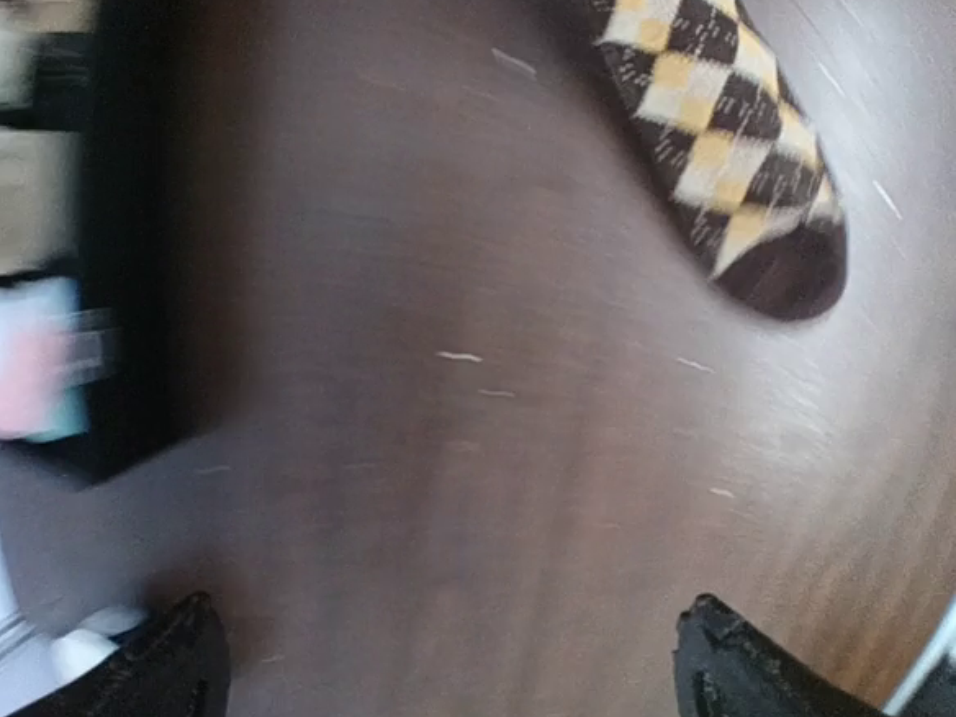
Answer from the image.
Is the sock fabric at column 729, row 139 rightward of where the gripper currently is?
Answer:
yes
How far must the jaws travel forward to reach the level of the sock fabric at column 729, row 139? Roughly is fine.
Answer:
136 mm from the fingertips.
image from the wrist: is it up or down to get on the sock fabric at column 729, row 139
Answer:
The gripper should go up.
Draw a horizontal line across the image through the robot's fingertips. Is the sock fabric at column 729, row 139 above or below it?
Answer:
The sock fabric at column 729, row 139 appears above the robot's fingertips in the image.
